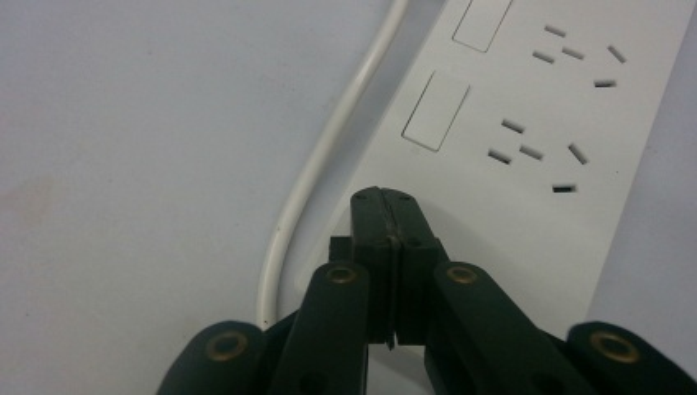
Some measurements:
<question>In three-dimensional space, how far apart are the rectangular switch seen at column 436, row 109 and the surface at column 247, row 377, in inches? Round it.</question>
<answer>Approximately 4 inches.</answer>
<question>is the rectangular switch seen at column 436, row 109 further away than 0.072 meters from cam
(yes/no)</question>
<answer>yes</answer>
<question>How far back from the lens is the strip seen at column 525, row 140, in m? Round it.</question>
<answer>The depth is 0.12 meters.</answer>
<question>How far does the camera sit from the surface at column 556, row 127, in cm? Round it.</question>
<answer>The depth is 12 centimeters.</answer>
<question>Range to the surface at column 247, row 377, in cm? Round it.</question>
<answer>Around 5 centimeters.</answer>
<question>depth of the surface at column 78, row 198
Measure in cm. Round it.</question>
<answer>Around 15 centimeters.</answer>
